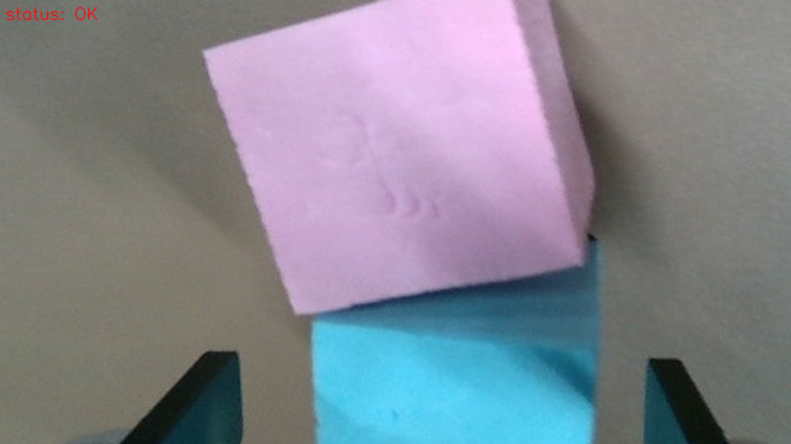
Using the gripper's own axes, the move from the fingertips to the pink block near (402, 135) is one centimetre left, six centimetres up and three centimetres back.
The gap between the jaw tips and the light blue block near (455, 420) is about two centimetres.
